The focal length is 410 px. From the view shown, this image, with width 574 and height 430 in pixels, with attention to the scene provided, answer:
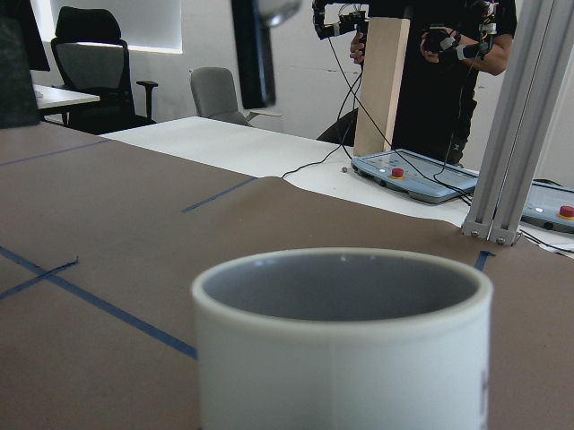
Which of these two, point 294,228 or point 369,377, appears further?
point 294,228

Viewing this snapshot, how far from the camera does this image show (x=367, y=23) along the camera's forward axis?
1.18 metres

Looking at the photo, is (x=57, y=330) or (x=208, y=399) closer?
(x=208, y=399)

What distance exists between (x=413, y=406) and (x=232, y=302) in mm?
72

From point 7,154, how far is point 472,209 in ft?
2.80

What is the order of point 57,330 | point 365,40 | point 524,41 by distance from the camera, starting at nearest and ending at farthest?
point 57,330 < point 524,41 < point 365,40

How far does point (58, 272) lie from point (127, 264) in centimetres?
7.2

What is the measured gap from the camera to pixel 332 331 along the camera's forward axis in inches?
3.79

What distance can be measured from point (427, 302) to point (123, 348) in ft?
0.95

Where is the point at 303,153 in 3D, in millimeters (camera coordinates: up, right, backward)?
(186, 48, -1287)

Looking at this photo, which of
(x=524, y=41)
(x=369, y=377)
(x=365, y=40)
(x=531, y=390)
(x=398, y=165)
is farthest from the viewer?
(x=365, y=40)

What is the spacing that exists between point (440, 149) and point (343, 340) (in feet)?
4.87

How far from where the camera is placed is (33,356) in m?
0.34

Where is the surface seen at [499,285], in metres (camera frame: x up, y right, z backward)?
(-0.083, 0.243, -0.478)

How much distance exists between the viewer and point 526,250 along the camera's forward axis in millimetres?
549

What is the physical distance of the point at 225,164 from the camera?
1.15 metres

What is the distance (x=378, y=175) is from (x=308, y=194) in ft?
1.28

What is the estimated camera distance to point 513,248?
54.9 cm

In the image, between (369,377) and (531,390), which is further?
(531,390)

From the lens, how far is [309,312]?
0.531ft

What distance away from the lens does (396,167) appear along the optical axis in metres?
1.09

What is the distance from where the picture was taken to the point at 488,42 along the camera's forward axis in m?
1.19

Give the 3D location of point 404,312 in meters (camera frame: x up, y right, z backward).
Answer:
(-0.038, 0.045, -0.161)
